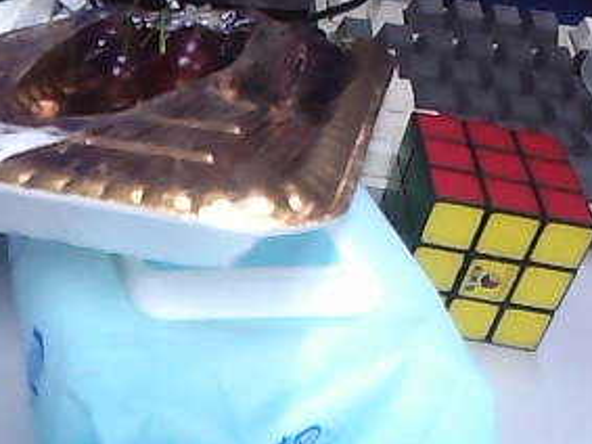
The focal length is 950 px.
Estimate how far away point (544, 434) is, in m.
0.309
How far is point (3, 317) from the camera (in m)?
0.304
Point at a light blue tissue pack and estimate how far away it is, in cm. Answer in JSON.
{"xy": [180, 430], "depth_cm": 21.9}
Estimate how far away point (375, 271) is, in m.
0.277
